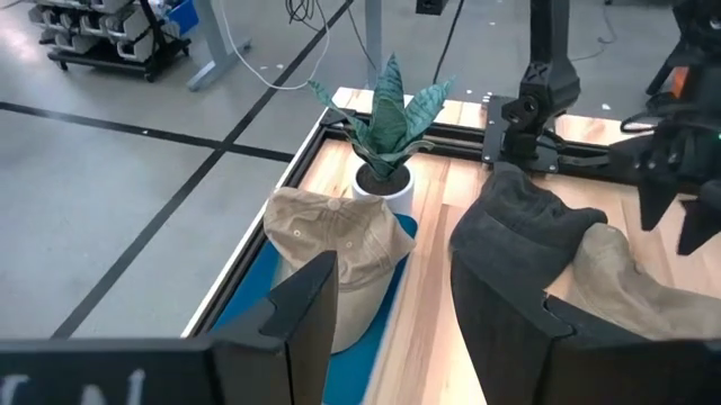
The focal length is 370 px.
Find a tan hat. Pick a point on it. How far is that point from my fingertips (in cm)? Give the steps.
Where the fingertips would meet: pixel (397, 270), depth ≈ 11.0 cm
Tan hat: pixel (313, 223), depth ≈ 45.8 cm
Ahead = object depth − fingertip depth = 45.8 − 11.0 = 34.8 cm
Right of the fingertips ≈ -7.3 cm
Down from the fingertips ≈ 0.2 cm
Total distance = √(ahead² + right² + down²) = √(34.8² + (-7.3)² + 0.2²) = 35.6 cm
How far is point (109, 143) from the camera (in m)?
2.32
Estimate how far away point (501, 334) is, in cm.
7.5
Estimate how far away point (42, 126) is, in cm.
248.4
